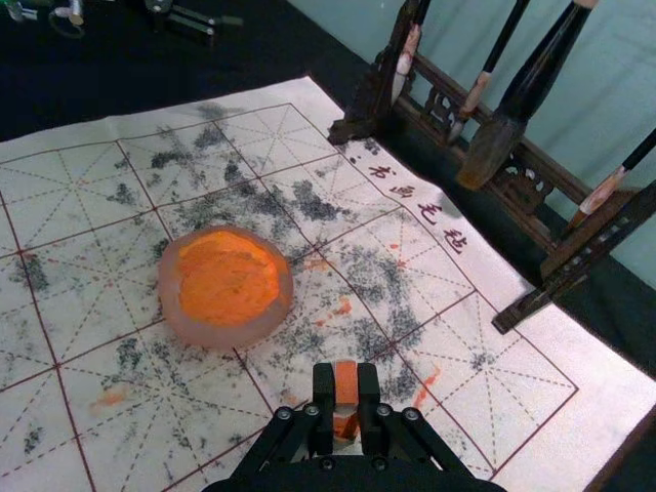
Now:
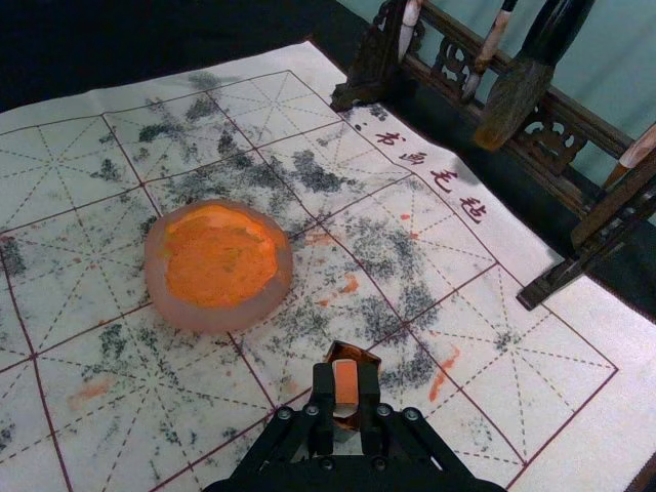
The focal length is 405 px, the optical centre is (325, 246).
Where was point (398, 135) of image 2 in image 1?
[389, 169]
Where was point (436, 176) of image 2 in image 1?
[422, 209]
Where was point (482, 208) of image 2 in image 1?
[463, 240]
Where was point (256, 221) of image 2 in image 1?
[260, 247]
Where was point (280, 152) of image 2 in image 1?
[281, 181]
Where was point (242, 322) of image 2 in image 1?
[246, 339]
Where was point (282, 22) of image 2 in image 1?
[284, 56]
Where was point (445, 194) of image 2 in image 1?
[430, 226]
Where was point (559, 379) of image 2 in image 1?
[526, 397]
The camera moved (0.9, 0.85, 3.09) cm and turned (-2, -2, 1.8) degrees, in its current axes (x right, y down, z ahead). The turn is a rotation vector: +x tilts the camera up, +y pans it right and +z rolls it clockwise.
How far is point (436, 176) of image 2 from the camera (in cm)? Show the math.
Match in image 1: (422, 209)
Lens distortion: small
Without the rotation = (422, 209) rotated by (2, 2, -1.8) degrees = (436, 191)
Shift in y = 191 − 176 = 15 px
Pixels from centre = 191 − 246 = -55 px
Depth = (focal length × move down − pixels from centre × move ahead) ÷ shift = (405 × 0.85 − (-55) × 3.09) ÷ 15 = (344.25 − (-169.95)) ÷ 15 = 514.2 ÷ 15 = 34.3 cm
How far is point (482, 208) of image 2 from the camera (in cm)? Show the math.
Match in image 1: (463, 240)
Lens distortion: small
Without the rotation = (463, 240) rotated by (2, 2, -1.8) degrees = (479, 221)
Shift in y = 221 − 208 = 13 px
Pixels from centre = 221 − 246 = -25 px
Depth = (focal length × move down − pixels from centre × move ahead) ÷ shift = (405 × 0.85 − (-25) × 3.09) ÷ 13 = (344.25 − (-77.25)) ÷ 13 = 421.5 ÷ 13 = 32.4 cm
